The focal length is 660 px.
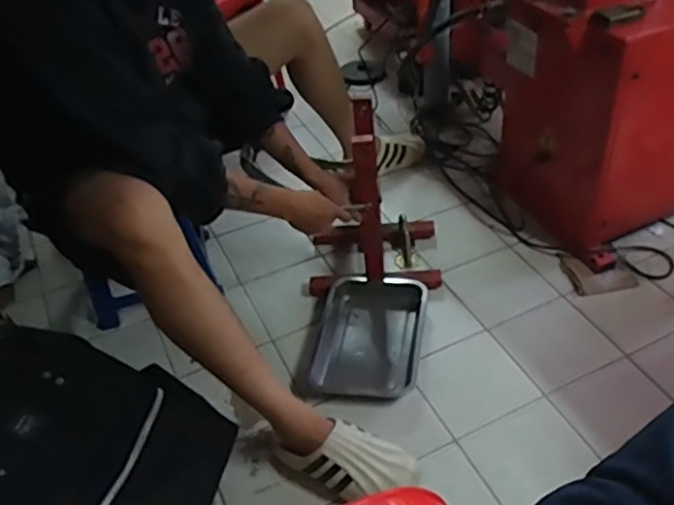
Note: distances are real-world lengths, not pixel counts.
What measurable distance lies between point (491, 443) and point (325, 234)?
0.633 metres

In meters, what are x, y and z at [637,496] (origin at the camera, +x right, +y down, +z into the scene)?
(0.200, 0.163, 0.412)

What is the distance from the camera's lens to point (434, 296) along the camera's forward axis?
137.8 centimetres

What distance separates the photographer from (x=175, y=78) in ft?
3.869

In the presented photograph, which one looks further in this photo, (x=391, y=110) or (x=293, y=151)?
(x=391, y=110)

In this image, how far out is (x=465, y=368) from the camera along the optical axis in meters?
1.240

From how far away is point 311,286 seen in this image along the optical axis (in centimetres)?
141.2

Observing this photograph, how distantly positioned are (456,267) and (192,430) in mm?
701

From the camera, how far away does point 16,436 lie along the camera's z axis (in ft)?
3.003

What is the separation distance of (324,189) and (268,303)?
0.292 meters

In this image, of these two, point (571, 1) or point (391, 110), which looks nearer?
point (571, 1)

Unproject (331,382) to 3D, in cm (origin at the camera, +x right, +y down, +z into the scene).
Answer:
(-0.8, 24.2, 122.3)

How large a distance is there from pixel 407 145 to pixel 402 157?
3.5 centimetres

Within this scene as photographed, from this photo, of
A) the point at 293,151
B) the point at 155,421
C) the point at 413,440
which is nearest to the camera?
the point at 155,421

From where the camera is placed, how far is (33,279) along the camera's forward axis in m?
1.457

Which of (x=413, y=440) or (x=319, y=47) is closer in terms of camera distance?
(x=413, y=440)

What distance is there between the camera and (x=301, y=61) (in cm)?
138.4

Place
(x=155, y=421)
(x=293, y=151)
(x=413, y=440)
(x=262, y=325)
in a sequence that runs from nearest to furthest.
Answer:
(x=155, y=421) < (x=413, y=440) < (x=293, y=151) < (x=262, y=325)

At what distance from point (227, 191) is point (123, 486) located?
0.458m

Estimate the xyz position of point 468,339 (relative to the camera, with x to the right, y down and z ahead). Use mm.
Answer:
(266, 175, 1295)

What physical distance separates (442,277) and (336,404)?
38.6 cm

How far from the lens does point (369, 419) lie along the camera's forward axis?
117.4 centimetres

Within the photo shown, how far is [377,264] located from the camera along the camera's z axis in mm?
1480
